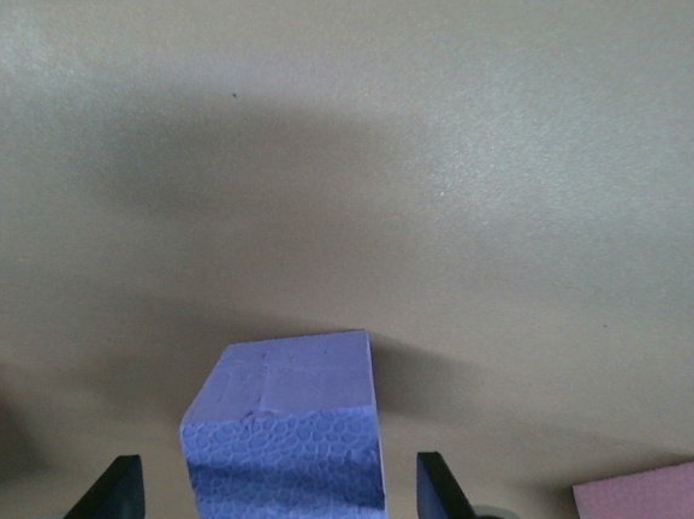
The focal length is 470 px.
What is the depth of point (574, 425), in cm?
19.1
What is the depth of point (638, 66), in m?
0.153
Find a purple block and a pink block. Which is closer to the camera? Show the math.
Purple block: at (280, 425), depth ≈ 13.3 cm
Pink block: at (644, 509), depth ≈ 17.8 cm
Comparison: 13.3 < 17.8
Answer: purple block
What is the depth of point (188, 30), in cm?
16.1
